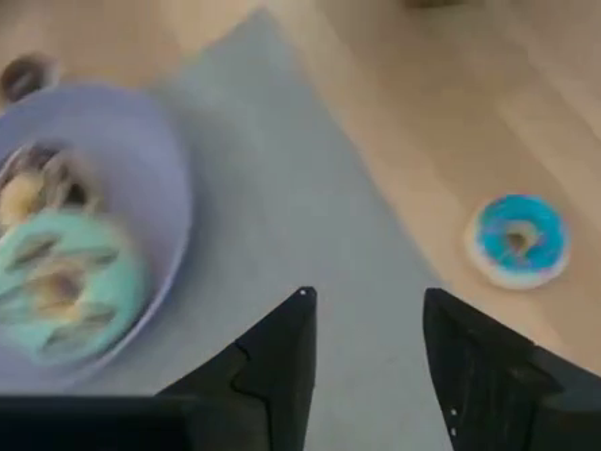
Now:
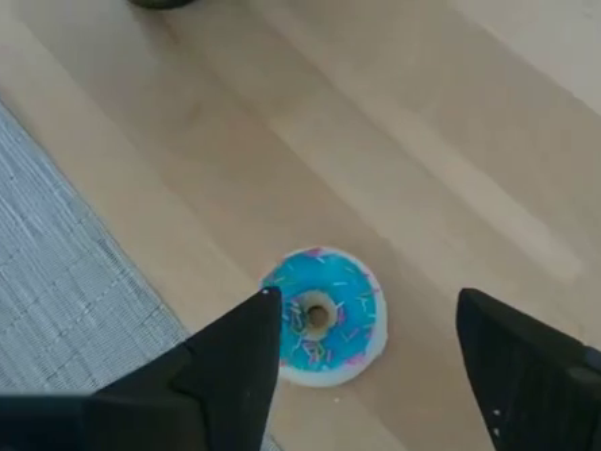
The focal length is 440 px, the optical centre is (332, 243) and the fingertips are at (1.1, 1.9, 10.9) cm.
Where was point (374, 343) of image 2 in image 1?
[559, 264]
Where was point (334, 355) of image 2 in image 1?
[531, 264]
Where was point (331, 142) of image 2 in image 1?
[542, 122]
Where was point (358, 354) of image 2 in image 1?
[546, 268]
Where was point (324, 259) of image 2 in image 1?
[532, 200]
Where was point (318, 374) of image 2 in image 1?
[515, 277]
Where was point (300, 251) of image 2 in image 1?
[512, 194]
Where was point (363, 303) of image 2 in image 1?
[558, 235]
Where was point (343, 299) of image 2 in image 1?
[544, 229]
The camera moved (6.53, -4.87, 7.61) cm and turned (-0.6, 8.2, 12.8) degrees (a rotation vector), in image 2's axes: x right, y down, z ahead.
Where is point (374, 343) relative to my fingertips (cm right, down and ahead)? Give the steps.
In image 1: (559, 264)
Lens distortion: small
Corrected for the turn = (559, 264) rotated by (0.6, -8.2, -12.8) degrees = (483, 217)
Shift in y = 217 - 343 = -126 px
Pixels from centre = 217 - 243 = -26 px
Depth = (focal length · move down - pixels from centre · move ahead) / shift = (440 · (-4.87) - (-26) · 7.61) / (-126) = (-2142.8 - (-197.86)) / (-126) = -1944.94 / (-126) = 15.4 cm
Right of the camera = (x - centre x) · depth / focal length = (374 - 332) · 15.4 / 440 = 1.5 cm
Down from the camera = (y - centre y) · depth / focal length = (343 - 243) · 15.4 / 440 = 3.5 cm
From the fingertips = (right, down, depth) - fingertips = (1.5, 3.5, 15.4) - (1.1, 1.9, 10.9) = (0.4, 1.6, 4.5) cm
Between the fingers? no
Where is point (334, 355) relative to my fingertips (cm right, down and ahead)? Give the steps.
In image 1: (531, 264)
Lens distortion: small
Corrected for the turn = (531, 264) rotated by (0.6, -8.2, -12.8) degrees = (459, 223)
Shift in y = 223 - 355 = -132 px
Pixels from centre = 223 - 243 = -20 px
Depth = (focal length · move down - pixels from centre · move ahead) / shift = (440 · (-4.87) - (-20) · 7.61) / (-132) = (-2142.8 - (-152.2)) / (-132) = -1990.6 / (-132) = 15.1 cm
Right of the camera = (x - centre x) · depth / focal length = (334 - 332) · 15.1 / 440 = 0.1 cm
Down from the camera = (y - centre y) · depth / focal length = (355 - 243) · 15.1 / 440 = 3.8 cm
From the fingertips = (right, down, depth) - fingertips = (0.1, 3.8, 15.1) - (1.1, 1.9, 10.9) = (-1.0, 1.9, 4.2) cm
Between the fingers? no
